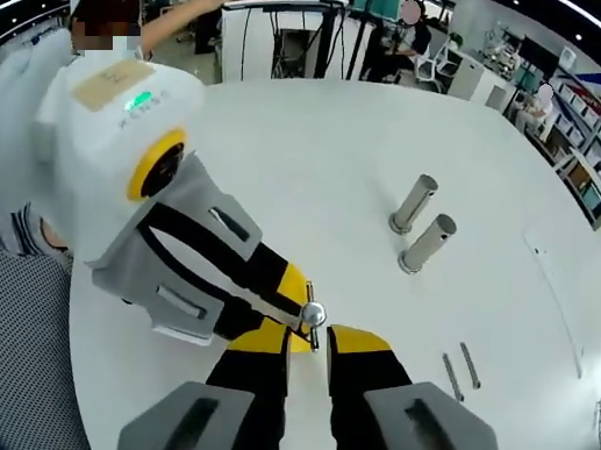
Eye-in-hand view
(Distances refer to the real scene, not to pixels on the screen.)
The direct distance between the spot at pixel (231,152) and the spot at pixel (309,373) works out to 9 inches.
The direct distance between the spot at pixel (190,109) and the spot at pixel (102,328) works out to 8 inches.
The direct distance between the spot at pixel (460,68) and the spot at pixel (365,348) works out to 140 inches.
In terms of distance to the camera, between the spot at pixel (102,328) and the spot at pixel (365,348) the larger belongs to the spot at pixel (102,328).
In this image, the depth of the spot at pixel (231,152) is roughly 11 inches.
The extra depth of the spot at pixel (460,68) over the spot at pixel (309,373) is 79 inches.
The range from the camera to the spot at pixel (200,215) is 5 inches.
